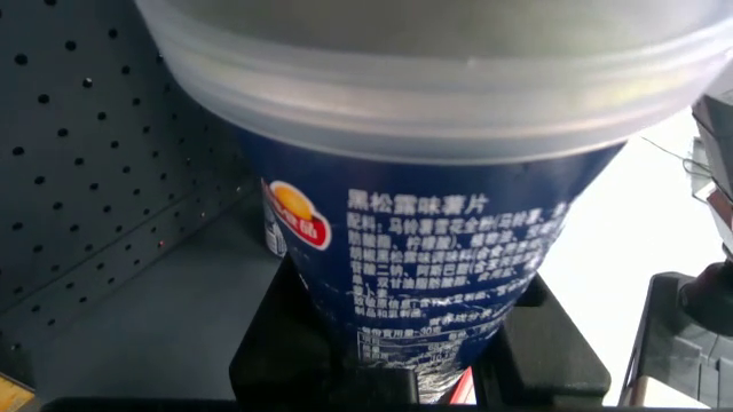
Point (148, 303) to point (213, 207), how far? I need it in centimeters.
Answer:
10.9
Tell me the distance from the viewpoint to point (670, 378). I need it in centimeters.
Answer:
45.8
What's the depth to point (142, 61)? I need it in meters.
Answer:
0.245
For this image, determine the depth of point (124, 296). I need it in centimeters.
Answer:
32.8
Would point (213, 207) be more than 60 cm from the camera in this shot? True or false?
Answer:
false
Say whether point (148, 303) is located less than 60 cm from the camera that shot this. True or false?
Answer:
true
